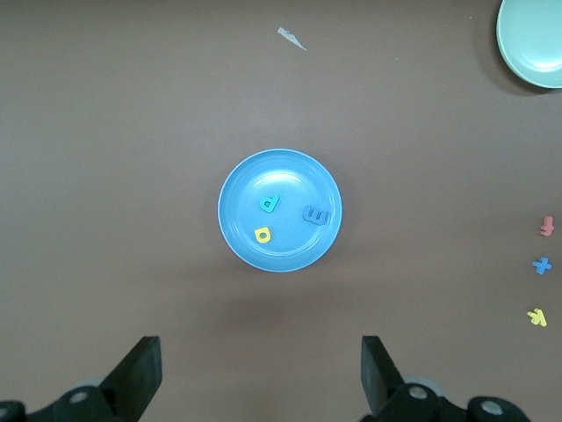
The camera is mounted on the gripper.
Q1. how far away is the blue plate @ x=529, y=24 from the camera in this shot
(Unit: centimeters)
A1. Roughly 54.1 centimeters

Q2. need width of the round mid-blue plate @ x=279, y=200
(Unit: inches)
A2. Roughly 7.8 inches

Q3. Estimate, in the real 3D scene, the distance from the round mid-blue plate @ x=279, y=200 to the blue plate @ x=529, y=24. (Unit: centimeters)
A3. Roughly 48.9 centimeters

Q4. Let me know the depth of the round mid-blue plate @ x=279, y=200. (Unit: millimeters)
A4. Roughly 560 millimeters

